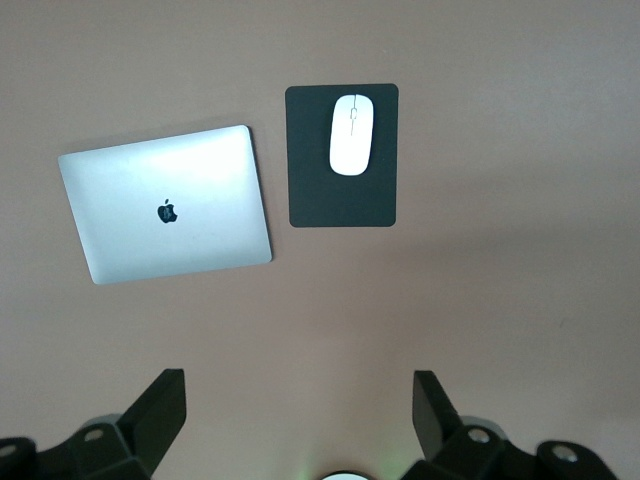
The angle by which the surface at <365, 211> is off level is 0 deg.
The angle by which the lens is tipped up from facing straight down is 12 deg.
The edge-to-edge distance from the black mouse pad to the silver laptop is 4cm.
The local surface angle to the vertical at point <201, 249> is 89 deg.
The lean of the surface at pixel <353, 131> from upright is 88 deg.
